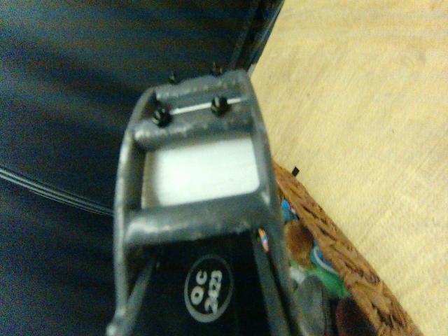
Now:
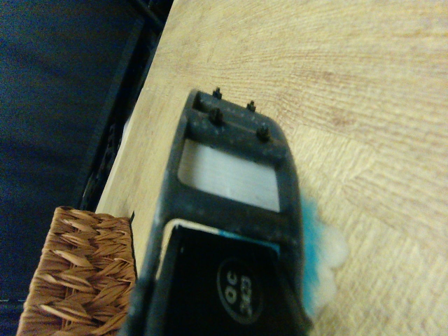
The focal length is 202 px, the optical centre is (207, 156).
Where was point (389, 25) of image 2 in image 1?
out of view
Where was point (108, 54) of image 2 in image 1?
[231, 20]
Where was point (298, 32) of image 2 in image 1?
out of view
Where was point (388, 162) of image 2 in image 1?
out of view
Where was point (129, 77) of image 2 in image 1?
[246, 44]
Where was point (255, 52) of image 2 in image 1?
out of view
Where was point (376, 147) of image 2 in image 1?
out of view
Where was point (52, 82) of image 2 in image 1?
[186, 50]
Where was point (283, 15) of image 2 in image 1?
out of view
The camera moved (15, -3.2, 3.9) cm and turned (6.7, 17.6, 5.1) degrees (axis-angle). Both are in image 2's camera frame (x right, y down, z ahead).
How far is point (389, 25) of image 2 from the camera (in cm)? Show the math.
Same point in image 1: out of view, so can't triangulate
Depth by eye ≈ 8.3 cm
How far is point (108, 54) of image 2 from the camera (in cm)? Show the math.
Same point in image 1: (231, 20)
Lens distortion: small
Corrected for the turn = (231, 20) rotated by (-6.7, -17.6, -5.1) degrees = (158, 51)
Shift in x = 158 - 108 = 50 px
Pixels from centre = 158 - 207 = -49 px
Depth = (focal length · move right - pixels from centre · move ahead) / shift = (202 · 15 - (-49) · 3.9) / 50 = (3030 - (-191.1)) / 50 = 3221.1 / 50 = 64.4 cm
